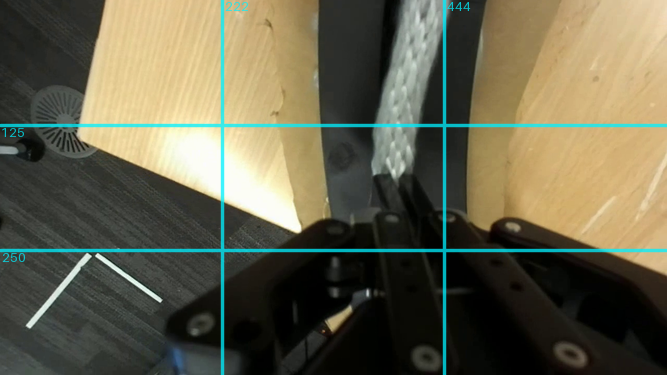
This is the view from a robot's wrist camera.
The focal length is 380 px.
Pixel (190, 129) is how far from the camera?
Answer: 9.7 inches
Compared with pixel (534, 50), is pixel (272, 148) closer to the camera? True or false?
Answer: False
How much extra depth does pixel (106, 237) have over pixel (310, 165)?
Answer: 44.2 inches
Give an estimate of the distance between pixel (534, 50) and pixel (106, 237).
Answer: 57.3 inches
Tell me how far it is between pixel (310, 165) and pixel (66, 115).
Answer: 49.7 inches
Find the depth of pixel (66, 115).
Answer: 45.2 inches
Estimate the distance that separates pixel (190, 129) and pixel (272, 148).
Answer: 2.1 inches
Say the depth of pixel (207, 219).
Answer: 50.1 inches
